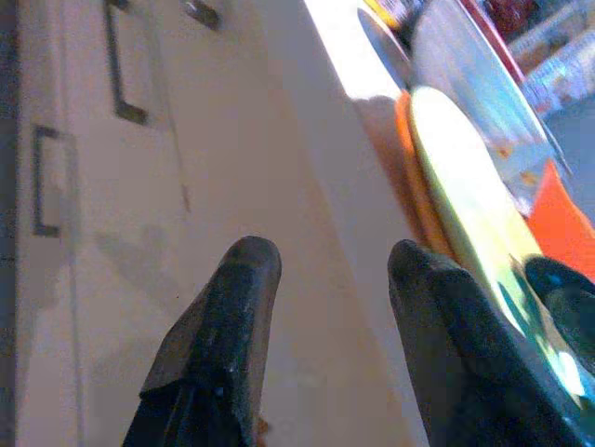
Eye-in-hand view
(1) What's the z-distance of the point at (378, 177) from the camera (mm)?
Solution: Roughly 170 mm from the viewpoint.
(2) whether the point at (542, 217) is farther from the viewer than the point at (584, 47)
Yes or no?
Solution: No.
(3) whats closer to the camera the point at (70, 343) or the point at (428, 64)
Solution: The point at (428, 64) is the nearer one.
